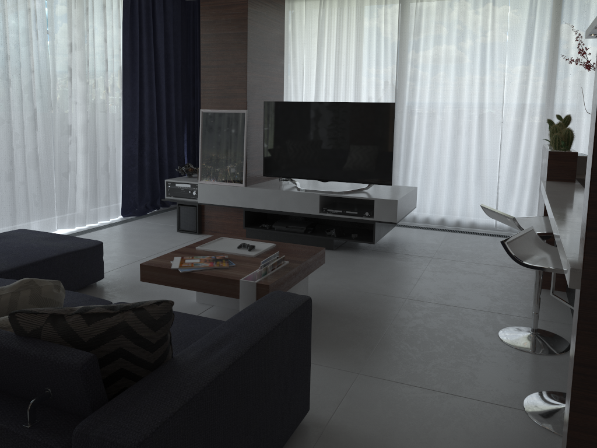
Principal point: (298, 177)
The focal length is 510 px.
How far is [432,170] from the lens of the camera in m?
5.56

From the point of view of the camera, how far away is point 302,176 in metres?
4.71

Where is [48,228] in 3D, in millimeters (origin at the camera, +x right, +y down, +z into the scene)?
(-2332, 475, 4806)

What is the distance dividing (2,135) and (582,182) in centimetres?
449

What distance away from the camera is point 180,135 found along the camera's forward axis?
6.54 m

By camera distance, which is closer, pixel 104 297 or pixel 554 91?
pixel 104 297

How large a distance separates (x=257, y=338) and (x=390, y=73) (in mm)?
4548

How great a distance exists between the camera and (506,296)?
343 cm

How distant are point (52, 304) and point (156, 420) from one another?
2.29ft

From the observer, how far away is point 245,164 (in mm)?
4720

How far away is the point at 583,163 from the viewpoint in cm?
391

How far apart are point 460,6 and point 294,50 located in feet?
6.23

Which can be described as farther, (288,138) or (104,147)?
(104,147)

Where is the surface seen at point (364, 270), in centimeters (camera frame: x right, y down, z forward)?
(51, 71, 394)

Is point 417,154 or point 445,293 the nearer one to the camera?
point 445,293

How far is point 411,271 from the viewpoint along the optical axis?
12.9 feet

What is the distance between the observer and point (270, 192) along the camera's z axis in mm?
4620

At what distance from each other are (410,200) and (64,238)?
2.88m

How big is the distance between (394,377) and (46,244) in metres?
2.34

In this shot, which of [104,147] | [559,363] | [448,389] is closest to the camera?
[448,389]

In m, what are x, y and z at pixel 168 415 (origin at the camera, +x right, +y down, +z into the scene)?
(-0.29, 0.54, 1.17)

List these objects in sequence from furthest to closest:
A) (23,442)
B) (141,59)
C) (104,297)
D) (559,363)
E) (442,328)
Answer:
(141,59) > (104,297) > (442,328) > (559,363) > (23,442)

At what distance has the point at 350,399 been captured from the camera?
216 cm
